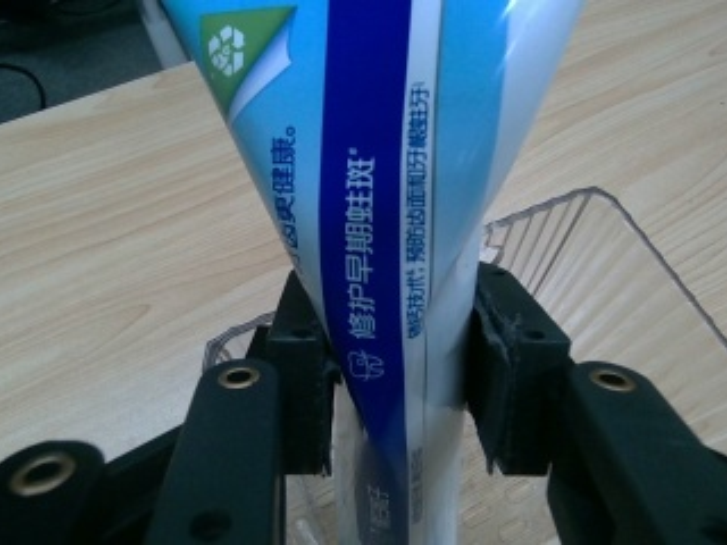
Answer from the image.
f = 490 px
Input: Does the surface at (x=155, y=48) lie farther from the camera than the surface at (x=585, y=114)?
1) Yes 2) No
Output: 1)
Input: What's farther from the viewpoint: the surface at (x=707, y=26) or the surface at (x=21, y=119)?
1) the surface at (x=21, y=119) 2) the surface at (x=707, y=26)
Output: 2)
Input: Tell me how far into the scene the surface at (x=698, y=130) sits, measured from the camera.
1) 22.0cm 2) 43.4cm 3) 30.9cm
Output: 3)
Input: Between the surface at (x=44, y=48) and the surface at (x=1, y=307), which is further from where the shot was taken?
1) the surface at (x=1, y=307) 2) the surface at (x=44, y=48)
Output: 2)
